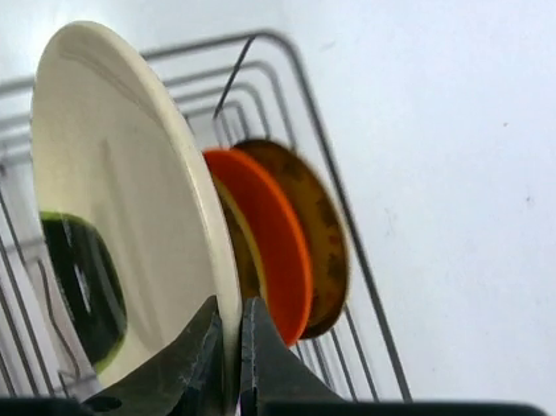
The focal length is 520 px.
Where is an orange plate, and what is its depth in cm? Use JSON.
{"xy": [266, 209], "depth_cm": 31.6}
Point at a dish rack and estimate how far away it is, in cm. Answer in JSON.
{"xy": [4, 341], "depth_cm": 39.1}
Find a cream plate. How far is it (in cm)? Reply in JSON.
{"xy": [119, 165], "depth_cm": 18.8}
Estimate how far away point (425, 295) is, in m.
0.495
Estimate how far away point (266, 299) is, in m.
0.326
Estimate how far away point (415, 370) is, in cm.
48.7
